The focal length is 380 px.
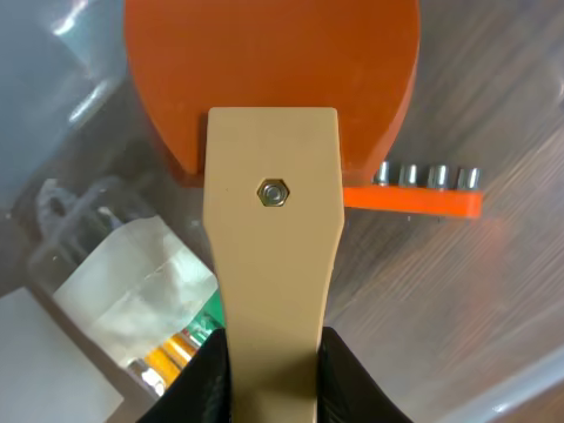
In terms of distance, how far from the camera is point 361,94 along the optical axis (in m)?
0.088

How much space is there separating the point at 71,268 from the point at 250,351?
18.7 centimetres

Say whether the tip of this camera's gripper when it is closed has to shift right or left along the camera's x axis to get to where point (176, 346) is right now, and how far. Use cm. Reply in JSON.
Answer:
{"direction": "left", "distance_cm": 5.1}

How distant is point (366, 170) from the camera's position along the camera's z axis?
0.089m

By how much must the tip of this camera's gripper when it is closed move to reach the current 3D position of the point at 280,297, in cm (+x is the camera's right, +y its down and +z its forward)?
(0.2, -1.6, -1.7)

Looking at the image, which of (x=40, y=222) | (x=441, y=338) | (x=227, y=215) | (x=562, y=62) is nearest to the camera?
(x=227, y=215)

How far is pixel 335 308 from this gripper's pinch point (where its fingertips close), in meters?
0.110

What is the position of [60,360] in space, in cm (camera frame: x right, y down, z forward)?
(-12.3, 8.2, 20.8)

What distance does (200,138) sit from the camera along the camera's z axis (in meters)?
0.086

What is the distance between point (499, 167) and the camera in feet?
0.571

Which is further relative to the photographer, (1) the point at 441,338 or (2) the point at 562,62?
(1) the point at 441,338

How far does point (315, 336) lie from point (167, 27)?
78 mm

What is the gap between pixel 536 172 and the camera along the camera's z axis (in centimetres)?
17.2

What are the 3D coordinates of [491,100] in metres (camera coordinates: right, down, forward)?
(0.093, -0.049, 0.170)

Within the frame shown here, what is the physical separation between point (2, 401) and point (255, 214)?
167mm

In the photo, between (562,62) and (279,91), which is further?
(562,62)

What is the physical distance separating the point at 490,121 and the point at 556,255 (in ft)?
0.229

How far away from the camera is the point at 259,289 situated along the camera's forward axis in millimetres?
78

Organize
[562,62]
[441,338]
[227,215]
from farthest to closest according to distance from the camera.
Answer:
[441,338], [562,62], [227,215]

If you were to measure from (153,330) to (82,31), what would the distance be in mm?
158

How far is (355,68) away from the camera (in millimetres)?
88

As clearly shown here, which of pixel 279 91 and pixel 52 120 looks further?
pixel 52 120

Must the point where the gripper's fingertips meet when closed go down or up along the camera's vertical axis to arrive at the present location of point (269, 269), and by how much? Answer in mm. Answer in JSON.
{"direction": "up", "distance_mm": 22}

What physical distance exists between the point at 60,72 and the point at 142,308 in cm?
13.4

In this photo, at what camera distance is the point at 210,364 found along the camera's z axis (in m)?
0.072

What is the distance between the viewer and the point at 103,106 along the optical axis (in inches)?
7.93

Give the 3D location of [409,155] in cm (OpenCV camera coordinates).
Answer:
(6.0, -2.6, 18.0)
